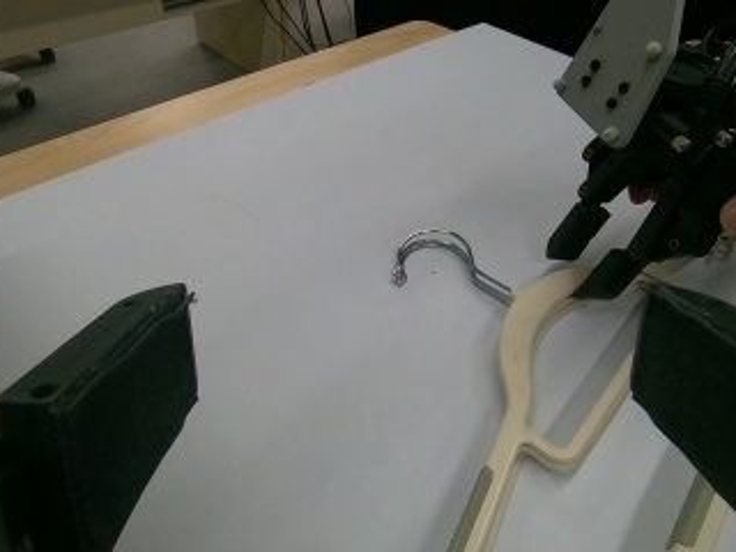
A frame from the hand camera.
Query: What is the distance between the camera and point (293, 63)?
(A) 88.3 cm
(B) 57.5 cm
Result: B
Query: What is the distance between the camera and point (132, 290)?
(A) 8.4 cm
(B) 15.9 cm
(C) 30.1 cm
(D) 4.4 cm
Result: C
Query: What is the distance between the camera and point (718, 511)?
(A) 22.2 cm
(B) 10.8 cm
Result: A
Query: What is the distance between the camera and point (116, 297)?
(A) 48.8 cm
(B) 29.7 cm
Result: B
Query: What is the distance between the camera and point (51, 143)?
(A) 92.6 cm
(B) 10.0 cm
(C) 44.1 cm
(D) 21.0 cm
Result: C
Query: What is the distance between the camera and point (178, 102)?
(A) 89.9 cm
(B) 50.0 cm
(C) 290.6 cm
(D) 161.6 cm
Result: B
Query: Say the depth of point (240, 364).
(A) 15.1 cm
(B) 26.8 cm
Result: B
